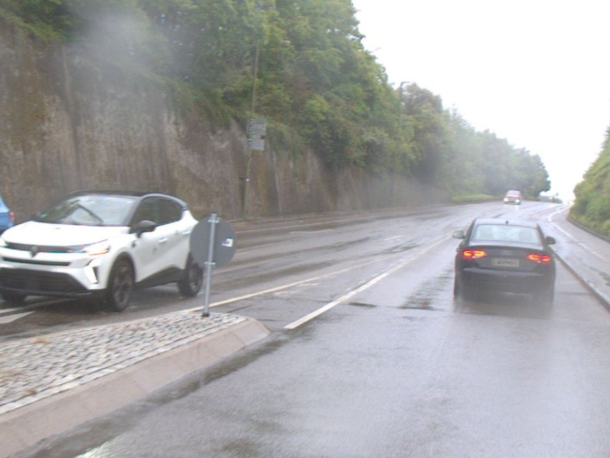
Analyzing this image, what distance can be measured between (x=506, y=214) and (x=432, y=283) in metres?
2.51

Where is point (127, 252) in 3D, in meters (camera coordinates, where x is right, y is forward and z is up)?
(-2.40, 13.98, -0.30)

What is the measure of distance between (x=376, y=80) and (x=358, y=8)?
14.3 ft

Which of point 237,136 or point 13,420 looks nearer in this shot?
point 13,420

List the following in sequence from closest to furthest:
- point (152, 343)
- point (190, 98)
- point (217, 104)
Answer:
point (152, 343)
point (190, 98)
point (217, 104)

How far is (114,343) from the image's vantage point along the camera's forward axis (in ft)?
31.6

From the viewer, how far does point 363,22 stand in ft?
185

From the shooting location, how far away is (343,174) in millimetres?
57109

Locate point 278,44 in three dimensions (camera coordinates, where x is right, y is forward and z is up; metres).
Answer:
(-1.20, 47.27, 8.04)

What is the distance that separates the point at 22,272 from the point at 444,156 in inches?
2663

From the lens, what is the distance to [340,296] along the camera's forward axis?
16827 millimetres

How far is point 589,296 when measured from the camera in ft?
63.1

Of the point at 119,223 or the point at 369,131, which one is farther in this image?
the point at 369,131

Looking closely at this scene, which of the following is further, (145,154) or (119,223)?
(145,154)

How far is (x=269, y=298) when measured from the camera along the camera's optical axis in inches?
633

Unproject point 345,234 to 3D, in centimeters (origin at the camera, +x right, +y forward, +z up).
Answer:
(139, 3574, -19)

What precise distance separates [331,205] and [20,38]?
95.5 feet

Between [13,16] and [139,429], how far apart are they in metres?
20.3

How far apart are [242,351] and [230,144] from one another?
29.6 meters

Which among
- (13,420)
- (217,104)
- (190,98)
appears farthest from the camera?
(217,104)

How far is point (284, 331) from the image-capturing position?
12.4 m

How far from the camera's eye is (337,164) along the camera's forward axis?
56.0 metres

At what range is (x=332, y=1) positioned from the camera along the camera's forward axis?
177 ft
